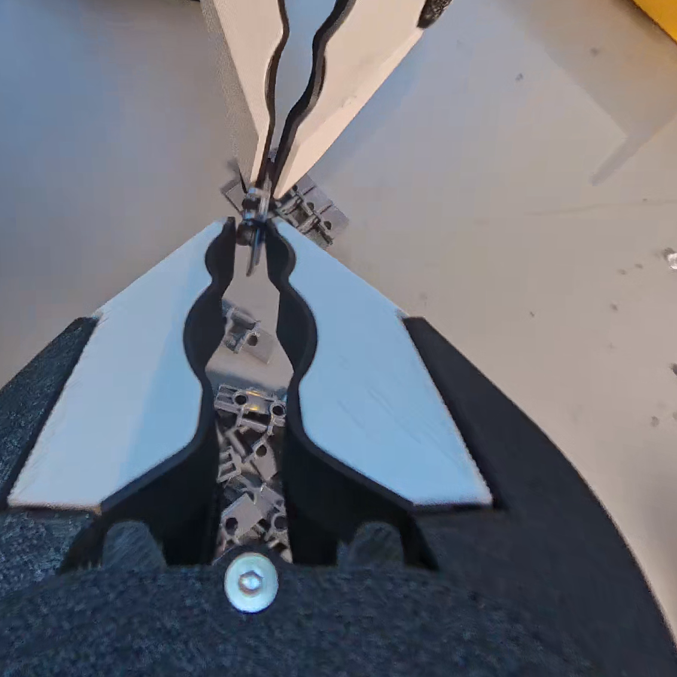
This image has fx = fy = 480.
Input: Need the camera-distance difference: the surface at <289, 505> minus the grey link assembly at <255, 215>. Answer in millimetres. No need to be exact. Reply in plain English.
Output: Something like 61 mm.
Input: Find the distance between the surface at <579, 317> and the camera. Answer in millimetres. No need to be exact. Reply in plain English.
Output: Around 257 mm.
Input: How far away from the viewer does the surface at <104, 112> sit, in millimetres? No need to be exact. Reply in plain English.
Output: Depth: 202 mm.
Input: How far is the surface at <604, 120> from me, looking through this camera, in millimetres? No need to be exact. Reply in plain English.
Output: 274 mm, roughly.
